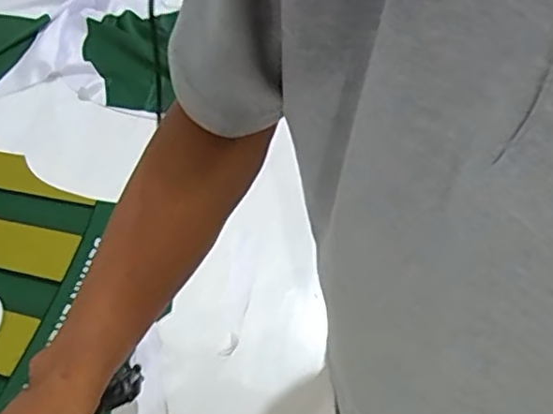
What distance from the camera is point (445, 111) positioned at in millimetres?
280

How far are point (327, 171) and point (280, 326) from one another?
22.7cm

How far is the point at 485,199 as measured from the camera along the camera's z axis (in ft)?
0.910

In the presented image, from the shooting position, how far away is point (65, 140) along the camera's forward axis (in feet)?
2.704

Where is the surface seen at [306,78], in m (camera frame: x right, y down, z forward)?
(0.015, -0.074, 0.368)

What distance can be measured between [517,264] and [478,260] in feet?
0.064

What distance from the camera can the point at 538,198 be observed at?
256 millimetres

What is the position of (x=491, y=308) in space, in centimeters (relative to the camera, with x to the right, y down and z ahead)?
(9.2, 4.6, 29.2)

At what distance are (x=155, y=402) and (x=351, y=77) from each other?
1.137 ft

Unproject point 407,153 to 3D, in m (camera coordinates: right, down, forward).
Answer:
(0.058, -0.025, 0.304)

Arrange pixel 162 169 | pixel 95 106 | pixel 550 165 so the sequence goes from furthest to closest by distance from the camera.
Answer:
pixel 95 106 → pixel 162 169 → pixel 550 165

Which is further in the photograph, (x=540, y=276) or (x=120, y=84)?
(x=120, y=84)

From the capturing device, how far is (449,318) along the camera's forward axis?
12.43 inches

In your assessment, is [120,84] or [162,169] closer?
[162,169]

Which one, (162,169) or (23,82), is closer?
(162,169)

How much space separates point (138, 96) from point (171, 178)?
0.525m

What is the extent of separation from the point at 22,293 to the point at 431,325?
0.454 metres

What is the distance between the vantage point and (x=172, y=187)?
422mm

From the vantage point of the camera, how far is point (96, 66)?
0.948 metres

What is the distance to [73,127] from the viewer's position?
84.1 cm

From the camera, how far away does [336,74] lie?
0.352 metres

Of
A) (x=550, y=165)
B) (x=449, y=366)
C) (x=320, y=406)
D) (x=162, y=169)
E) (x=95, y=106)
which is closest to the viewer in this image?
(x=550, y=165)

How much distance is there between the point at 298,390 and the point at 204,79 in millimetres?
315
